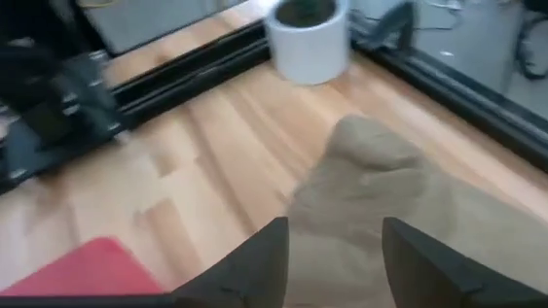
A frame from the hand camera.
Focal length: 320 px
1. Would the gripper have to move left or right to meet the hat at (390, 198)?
right
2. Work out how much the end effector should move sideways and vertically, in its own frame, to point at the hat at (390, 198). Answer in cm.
right 5.1 centimeters / down 4.4 centimeters
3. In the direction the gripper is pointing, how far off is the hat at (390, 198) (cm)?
12.4 centimeters
